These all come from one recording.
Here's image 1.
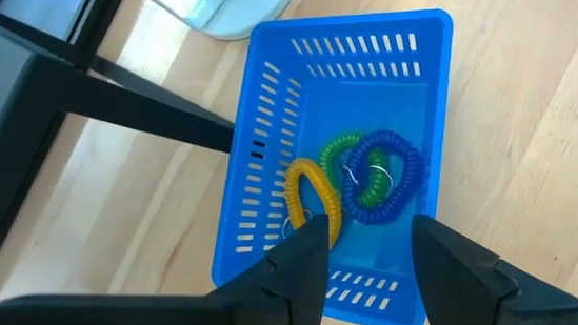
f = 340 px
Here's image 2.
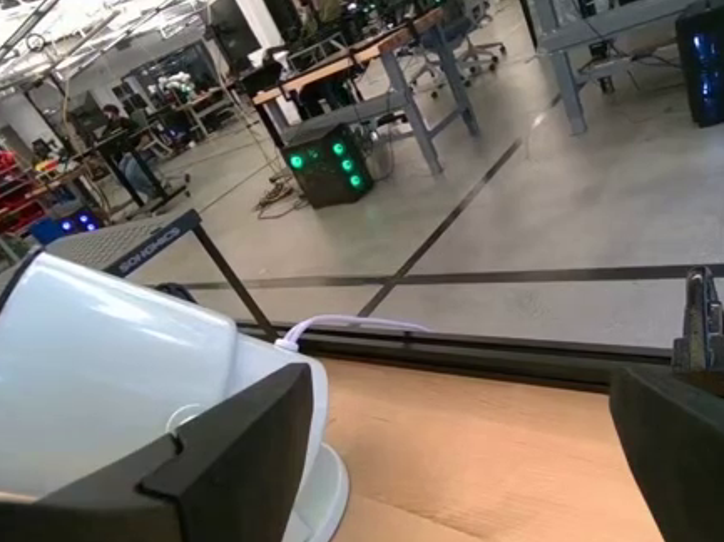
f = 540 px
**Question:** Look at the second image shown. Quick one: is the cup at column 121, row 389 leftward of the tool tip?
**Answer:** yes

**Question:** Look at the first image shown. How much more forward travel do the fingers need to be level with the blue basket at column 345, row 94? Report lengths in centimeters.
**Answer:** 14.2

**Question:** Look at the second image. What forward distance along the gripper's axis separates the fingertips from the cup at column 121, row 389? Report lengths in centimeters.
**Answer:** 9.8

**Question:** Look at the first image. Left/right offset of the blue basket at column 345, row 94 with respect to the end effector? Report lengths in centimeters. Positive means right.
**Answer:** -0.5

